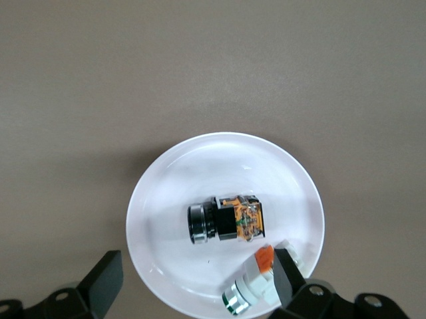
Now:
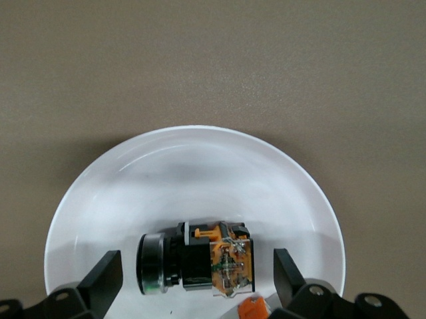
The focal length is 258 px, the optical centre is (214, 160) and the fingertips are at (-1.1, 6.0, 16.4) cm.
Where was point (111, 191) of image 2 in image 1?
[163, 180]
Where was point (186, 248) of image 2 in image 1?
[219, 211]
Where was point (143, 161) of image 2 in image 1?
[184, 158]
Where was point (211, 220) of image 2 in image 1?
[232, 195]
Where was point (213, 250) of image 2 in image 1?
[236, 211]
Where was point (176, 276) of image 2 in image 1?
[214, 231]
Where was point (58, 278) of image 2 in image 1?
[133, 241]
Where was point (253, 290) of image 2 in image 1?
[264, 235]
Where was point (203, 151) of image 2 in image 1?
[223, 148]
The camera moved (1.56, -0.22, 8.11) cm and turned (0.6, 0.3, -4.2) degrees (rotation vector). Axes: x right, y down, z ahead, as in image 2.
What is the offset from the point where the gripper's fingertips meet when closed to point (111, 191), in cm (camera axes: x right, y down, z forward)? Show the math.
Same point in image 1: (163, 180)
Lens distortion: small
Without the rotation = (163, 180) rotated by (-0.6, -0.3, 4.2) degrees = (160, 179)
Disparity in x = 160 - 111 = 49 px
Pixels from centre = 160 - 214 = -54 px
Depth = (focal length × move right - pixels from centre × move ahead) / disparity = (258 × 1.56 - (-54) × 8.11) / 49 = (402.48 - (-437.94)) / 49 = 840.42 / 49 = 17.2 cm
Right of the camera = (x - centre x) × depth / focal length = (111 - 214) × 17.2 / 258 = -6.9 cm
Down from the camera = (y - centre y) × depth / focal length = (191 - 160) × 17.2 / 258 = 2.1 cm
From the fingertips = (right, down, depth) - fingertips = (-6.9, 2.1, 17.2) - (-1.1, 6.0, 16.4) = (-5.8, -3.9, 0.8) cm
Would the fingertips close on that exact spot? no
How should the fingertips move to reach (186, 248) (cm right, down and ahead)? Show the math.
Same point in image 1: (219, 211)
Lens distortion: small
Without the rotation = (219, 211) rotated by (-0.6, -0.3, 4.2) degrees = (214, 214)
Disparity in y = 214 - 248 = -34 px
Pixels from centre = 214 - 160 = 54 px
Depth = (focal length × move down - pixels from centre × move ahead) / disparity = (258 × (-0.22) - 54 × 8.11) / (-34) = (-56.76 - 437.94) / (-34) = -494.7 / (-34) = 14.5 cm
Right of the camera = (x - centre x) × depth / focal length = (186 - 214) × 14.5 / 258 = -1.6 cm
Down from the camera = (y - centre y) × depth / focal length = (248 - 160) × 14.5 / 258 = 4.9 cm
From the fingertips = (right, down, depth) - fingertips = (-1.6, 4.9, 14.5) - (-1.1, 6.0, 16.4) = (-0.5, -1.1, -1.9) cm
Would the fingertips close on that exact spot? maybe
